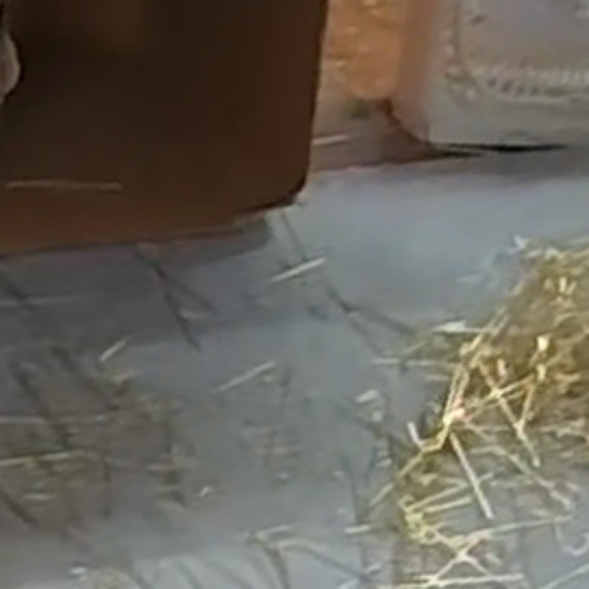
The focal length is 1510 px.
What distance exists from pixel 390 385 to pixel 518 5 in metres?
0.328

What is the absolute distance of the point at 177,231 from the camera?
739mm

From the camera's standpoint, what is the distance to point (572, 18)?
0.883 m

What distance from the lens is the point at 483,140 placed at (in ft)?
2.924

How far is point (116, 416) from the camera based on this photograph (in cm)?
61.5

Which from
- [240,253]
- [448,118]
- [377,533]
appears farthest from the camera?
[448,118]

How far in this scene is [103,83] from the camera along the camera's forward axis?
83.6 centimetres

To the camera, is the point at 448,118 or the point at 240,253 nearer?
the point at 240,253

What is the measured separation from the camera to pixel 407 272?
2.680 ft

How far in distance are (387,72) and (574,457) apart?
0.382m

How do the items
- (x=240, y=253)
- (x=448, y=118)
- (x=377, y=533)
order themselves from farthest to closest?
(x=448, y=118) > (x=240, y=253) > (x=377, y=533)

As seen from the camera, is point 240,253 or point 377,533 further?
point 240,253

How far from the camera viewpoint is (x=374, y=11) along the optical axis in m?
1.072

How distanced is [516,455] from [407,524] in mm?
65

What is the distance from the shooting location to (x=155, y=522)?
56.5cm

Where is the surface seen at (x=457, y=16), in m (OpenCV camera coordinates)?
(0.093, -0.158, 0.859)

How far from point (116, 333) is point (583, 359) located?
0.668 ft

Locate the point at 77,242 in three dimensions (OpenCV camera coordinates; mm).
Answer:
(-103, -25, 718)

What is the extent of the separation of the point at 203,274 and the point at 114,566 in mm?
200

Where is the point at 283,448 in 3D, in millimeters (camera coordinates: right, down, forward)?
(-4, 62, 609)

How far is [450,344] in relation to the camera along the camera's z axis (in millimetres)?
664

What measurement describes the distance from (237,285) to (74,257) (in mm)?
78
